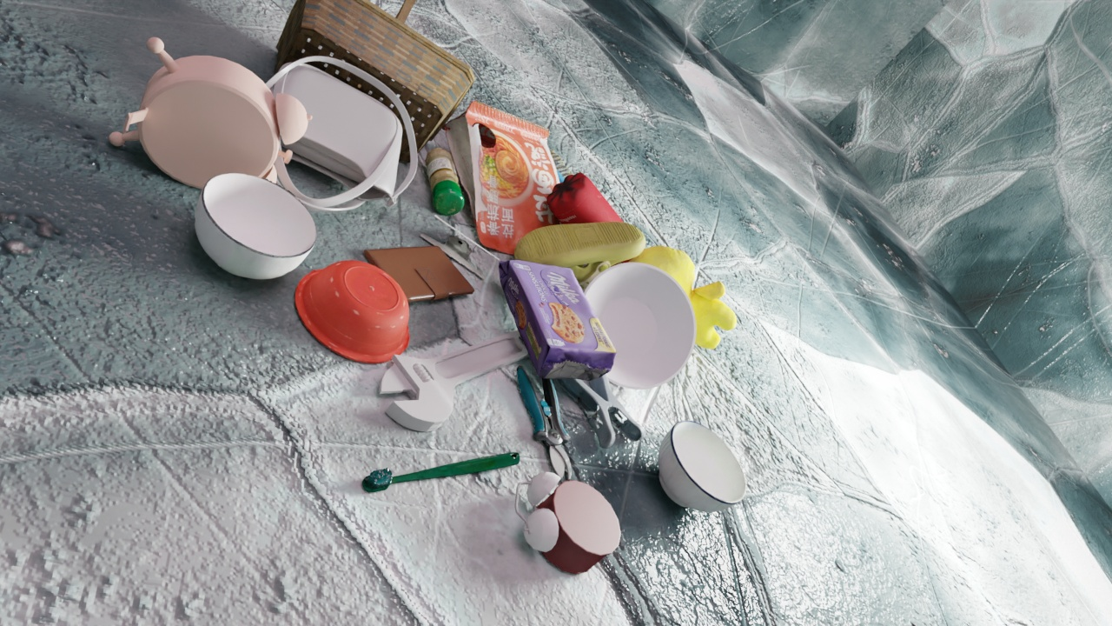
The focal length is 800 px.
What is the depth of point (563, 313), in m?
0.960
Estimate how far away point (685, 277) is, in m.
1.134
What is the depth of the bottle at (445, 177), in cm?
110.9
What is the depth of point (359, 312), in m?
0.811
